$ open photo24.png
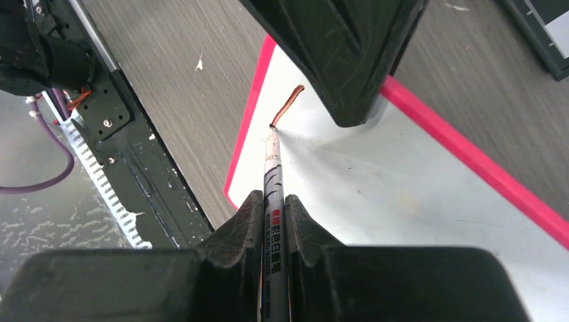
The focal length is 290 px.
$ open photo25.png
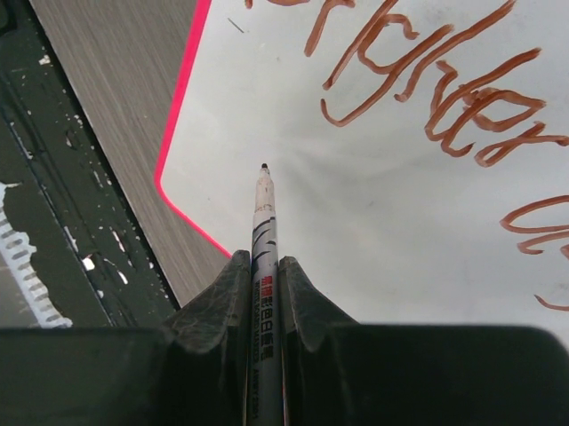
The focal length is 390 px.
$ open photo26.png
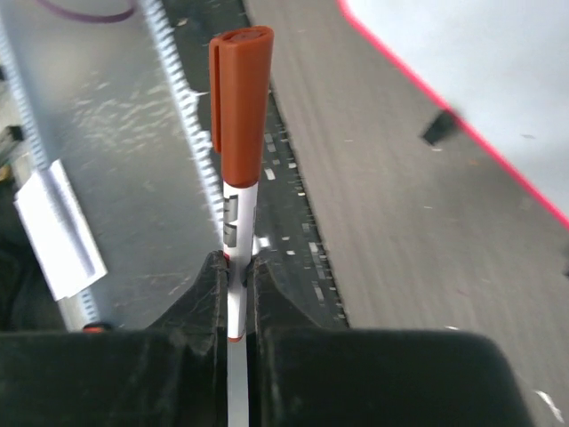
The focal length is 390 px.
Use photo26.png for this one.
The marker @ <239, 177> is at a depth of 10.3cm.
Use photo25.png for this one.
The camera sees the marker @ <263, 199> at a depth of 16.2cm.
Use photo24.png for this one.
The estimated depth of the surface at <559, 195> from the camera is 30.2cm.
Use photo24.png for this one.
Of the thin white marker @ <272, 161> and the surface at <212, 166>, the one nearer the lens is the thin white marker @ <272, 161>.
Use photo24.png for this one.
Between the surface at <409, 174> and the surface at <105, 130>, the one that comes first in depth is the surface at <409, 174>.
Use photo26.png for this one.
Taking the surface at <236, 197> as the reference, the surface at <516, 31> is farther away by 11.5cm.
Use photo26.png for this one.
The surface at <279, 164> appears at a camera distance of 41.2cm.
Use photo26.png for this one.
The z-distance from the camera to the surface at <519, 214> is 31.4cm.
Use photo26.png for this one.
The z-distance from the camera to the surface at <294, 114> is 39.3cm.
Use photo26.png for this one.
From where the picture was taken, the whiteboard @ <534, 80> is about 23.2cm away.
